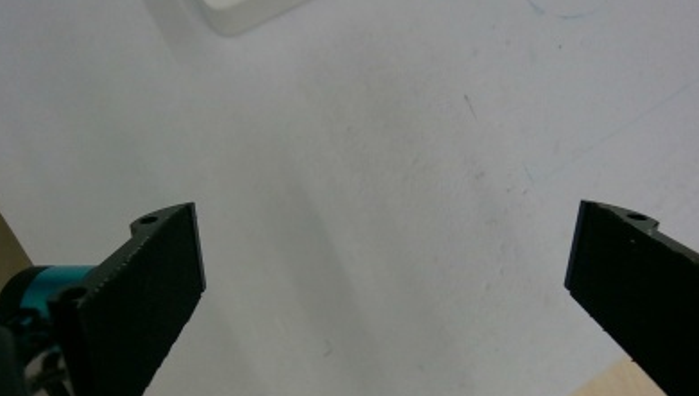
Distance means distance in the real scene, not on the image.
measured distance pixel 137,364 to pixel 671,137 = 0.306 m
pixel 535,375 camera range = 0.227 m
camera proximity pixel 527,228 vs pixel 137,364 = pixel 137,364
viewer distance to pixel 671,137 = 0.246 m
